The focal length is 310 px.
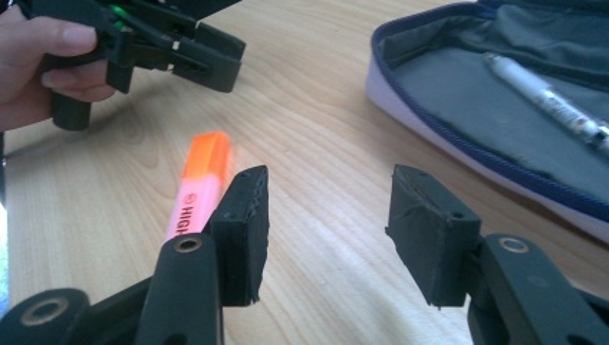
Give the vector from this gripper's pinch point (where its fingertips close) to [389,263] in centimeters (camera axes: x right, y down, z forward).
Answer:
(3.1, 3.5, 3.1)

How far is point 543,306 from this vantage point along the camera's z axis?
5.1 cm

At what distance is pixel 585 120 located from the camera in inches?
6.20

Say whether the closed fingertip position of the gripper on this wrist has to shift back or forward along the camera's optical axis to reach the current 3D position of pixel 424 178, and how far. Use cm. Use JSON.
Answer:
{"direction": "back", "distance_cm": 2.3}

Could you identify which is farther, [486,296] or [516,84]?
[516,84]

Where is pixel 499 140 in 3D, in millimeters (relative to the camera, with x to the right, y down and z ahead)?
(104, -17, 166)

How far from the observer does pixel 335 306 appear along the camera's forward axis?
0.442 ft

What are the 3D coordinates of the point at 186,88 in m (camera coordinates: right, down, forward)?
(-0.108, -0.077, 0.285)

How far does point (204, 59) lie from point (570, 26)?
0.767 feet

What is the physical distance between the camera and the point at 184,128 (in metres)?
0.243

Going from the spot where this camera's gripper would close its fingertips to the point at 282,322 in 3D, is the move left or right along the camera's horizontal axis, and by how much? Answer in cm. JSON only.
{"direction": "left", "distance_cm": 1.8}

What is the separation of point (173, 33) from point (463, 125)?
0.216m

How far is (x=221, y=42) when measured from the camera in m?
0.251

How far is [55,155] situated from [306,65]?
221 mm

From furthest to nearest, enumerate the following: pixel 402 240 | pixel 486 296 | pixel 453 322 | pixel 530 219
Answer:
1. pixel 530 219
2. pixel 453 322
3. pixel 402 240
4. pixel 486 296

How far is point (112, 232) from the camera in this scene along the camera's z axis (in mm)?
186

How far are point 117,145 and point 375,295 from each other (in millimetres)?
223

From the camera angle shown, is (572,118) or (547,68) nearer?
(572,118)

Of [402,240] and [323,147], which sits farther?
[323,147]

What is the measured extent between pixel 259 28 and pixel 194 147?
0.205 metres

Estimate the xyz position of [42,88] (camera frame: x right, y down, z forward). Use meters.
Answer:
(-0.185, -0.059, 0.219)

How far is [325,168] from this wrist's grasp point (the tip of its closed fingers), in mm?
77

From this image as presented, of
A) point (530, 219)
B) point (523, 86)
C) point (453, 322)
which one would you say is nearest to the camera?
point (453, 322)

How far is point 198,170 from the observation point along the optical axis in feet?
0.614

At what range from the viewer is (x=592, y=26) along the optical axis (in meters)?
0.190

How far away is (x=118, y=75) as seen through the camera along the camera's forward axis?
0.674 ft

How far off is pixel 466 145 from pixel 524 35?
0.457 ft
